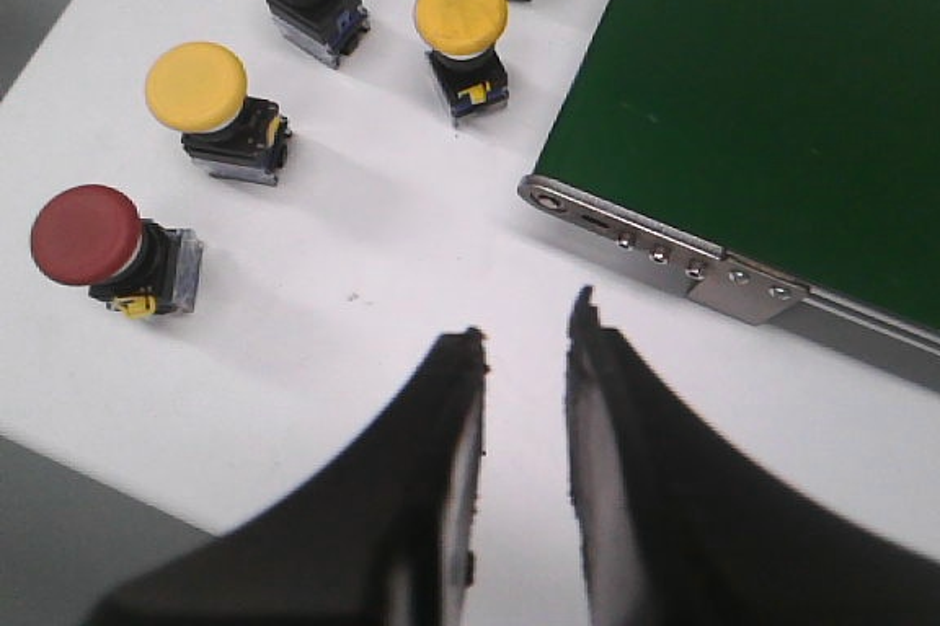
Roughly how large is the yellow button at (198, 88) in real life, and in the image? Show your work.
True size ~ 3.8 cm
Edge pixels: (146, 88), (245, 88)
Size in the image = 245 - 146 = 99 px
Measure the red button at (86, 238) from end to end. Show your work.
True size ~ 3.6 cm
Edge pixels: (86, 186), (86, 284)
Size in the image = 284 - 186 = 98 px
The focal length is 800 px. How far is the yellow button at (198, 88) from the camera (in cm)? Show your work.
Depth = focal length * true size / size in the image = 800 * 3.8 / 99 = 30.7 cm
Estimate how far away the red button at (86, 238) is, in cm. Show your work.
Depth = focal length * true size / size in the image = 800 * 3.6 / 98 = 29.4 cm
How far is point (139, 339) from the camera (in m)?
0.35
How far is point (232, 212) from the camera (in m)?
0.37
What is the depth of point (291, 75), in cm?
39.5
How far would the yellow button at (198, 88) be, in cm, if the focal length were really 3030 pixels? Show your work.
Depth = focal length * true size / size in the image = 3030 * 3.8 / 99 = 116.3 cm
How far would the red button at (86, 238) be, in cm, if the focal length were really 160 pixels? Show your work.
Depth = focal length * true size / size in the image = 160 * 3.6 / 98 = 5.9 cm
